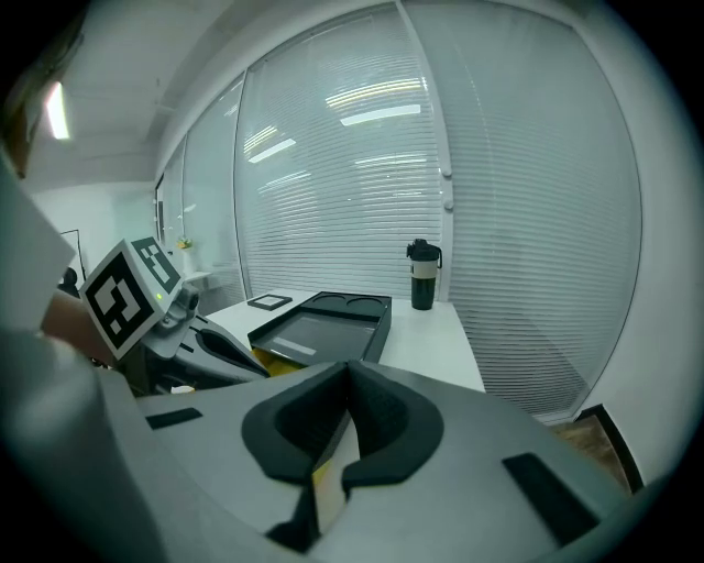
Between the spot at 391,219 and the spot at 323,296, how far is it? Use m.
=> Roughly 0.339 m.
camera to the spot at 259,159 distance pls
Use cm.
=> About 67.2 cm from the camera.
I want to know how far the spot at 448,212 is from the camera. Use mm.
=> The depth is 452 mm.
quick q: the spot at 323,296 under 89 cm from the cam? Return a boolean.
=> True
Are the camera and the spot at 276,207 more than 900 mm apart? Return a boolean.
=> False
